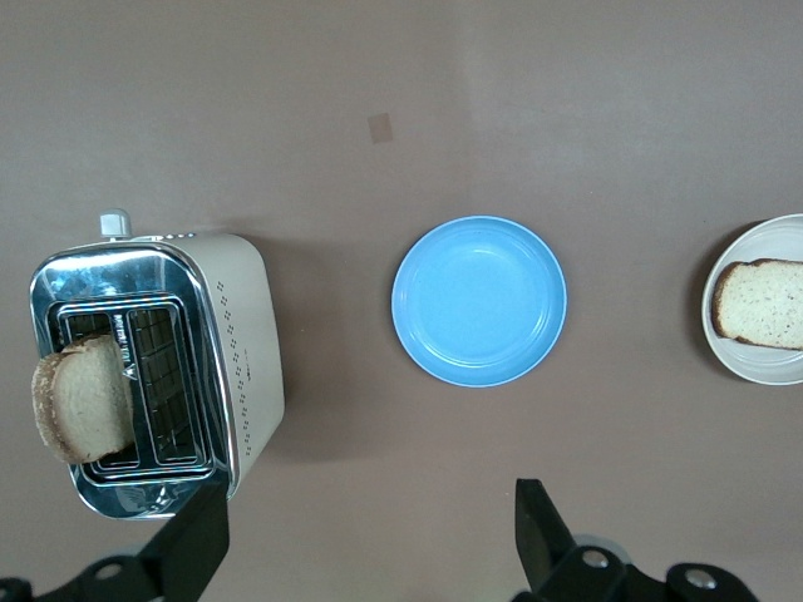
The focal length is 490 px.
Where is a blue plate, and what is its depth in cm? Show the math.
Location: (478, 304)
Opposite edges: (392, 301), (566, 301)
Span in the image = 566 - 392 = 174 px
Actual span: about 19.9 cm
Distance = focal length * actual span / span in the image = 490 * 19.9 / 174 = 56.0 cm
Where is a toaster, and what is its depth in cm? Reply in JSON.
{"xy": [182, 300], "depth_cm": 39.6}
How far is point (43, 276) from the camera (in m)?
0.394
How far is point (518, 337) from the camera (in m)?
0.574
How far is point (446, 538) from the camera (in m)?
0.637
